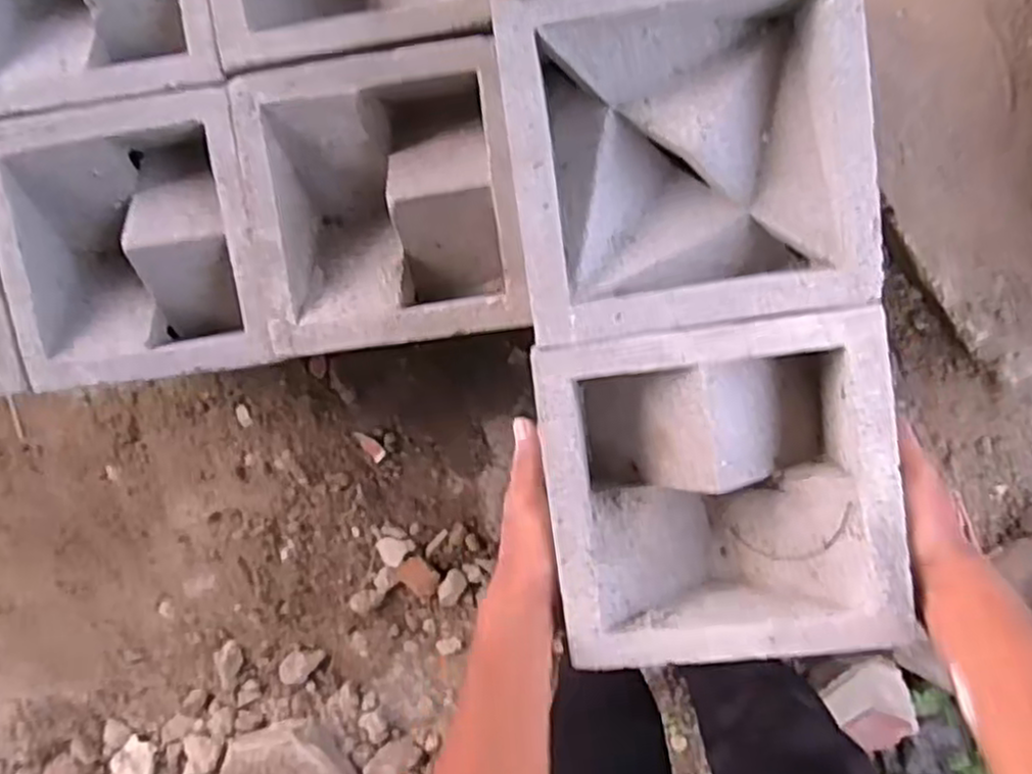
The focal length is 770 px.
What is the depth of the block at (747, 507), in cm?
48.0
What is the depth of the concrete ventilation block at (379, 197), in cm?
57.8
